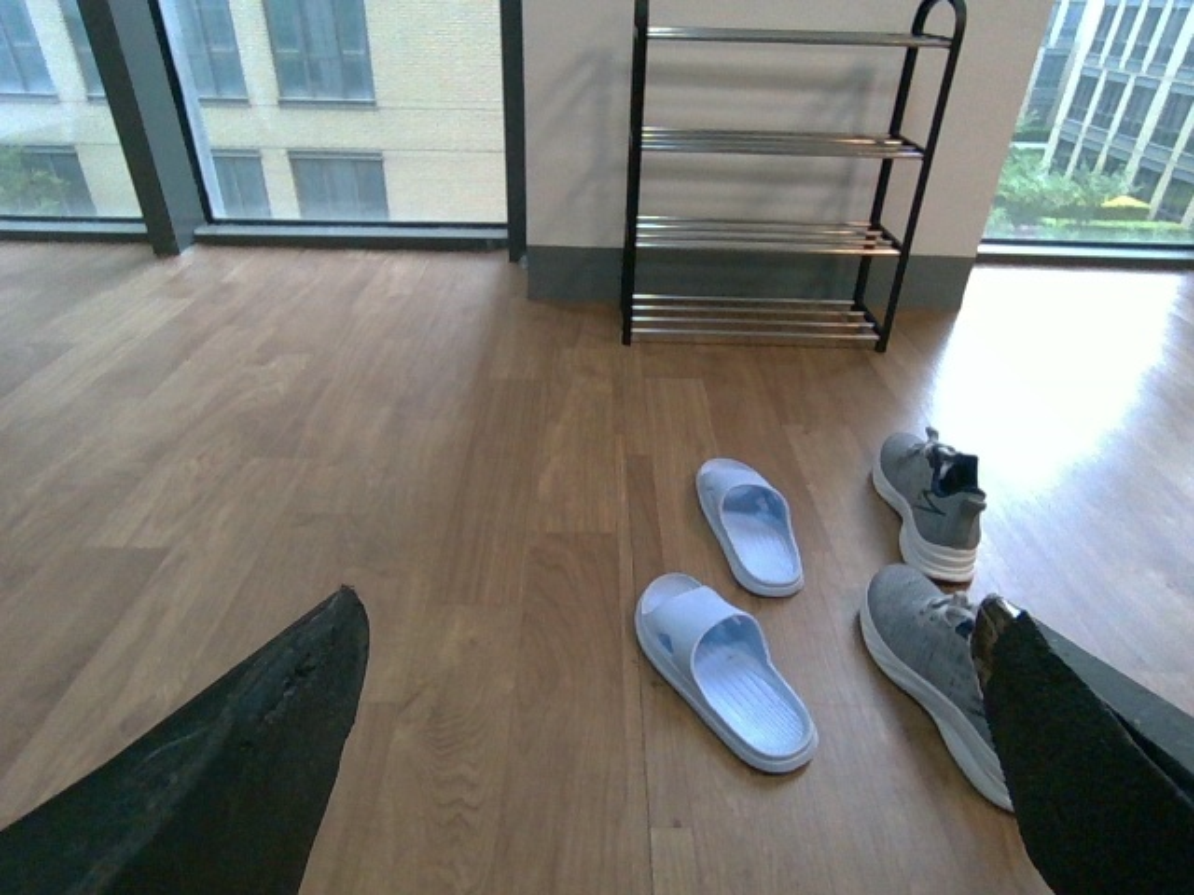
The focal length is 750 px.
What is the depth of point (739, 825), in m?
0.618
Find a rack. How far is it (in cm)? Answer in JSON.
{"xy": [665, 317], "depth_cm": 150.2}
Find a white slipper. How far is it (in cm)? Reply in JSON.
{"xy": [706, 647], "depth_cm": 73.0}
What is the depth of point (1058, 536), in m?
0.942
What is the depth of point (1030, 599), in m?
0.841
